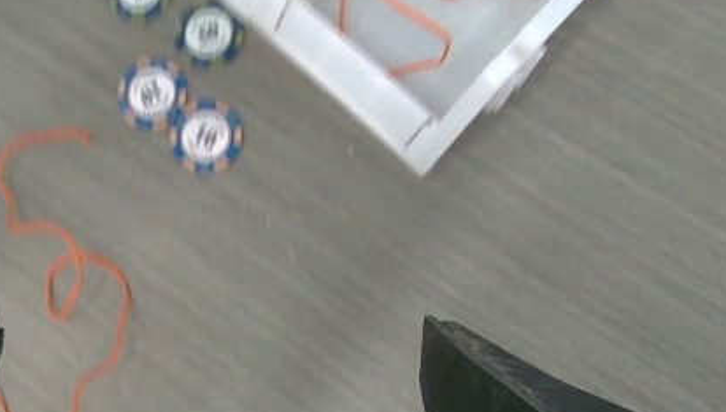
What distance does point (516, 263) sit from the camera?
1.327ft

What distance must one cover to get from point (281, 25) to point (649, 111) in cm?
19.2

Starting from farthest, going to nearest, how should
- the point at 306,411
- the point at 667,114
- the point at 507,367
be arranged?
the point at 667,114
the point at 306,411
the point at 507,367

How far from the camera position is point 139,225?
407 millimetres

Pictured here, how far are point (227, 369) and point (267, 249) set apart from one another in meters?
0.07

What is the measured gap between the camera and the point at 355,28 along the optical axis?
423mm

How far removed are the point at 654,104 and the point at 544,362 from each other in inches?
5.62

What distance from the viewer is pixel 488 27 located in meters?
0.42

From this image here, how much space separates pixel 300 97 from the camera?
0.42m

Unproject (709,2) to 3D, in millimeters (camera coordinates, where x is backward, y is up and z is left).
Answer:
(-430, 103, -173)

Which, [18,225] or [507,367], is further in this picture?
[18,225]

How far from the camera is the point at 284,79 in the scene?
422mm

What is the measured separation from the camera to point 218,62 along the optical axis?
422 mm

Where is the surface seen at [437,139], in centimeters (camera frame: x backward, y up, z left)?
(-37.0, 3.1, -3.3)

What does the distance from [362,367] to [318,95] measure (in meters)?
0.15

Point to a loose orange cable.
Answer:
(127,314)

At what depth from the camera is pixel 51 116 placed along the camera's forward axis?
418 mm

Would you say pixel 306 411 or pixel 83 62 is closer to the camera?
pixel 306 411
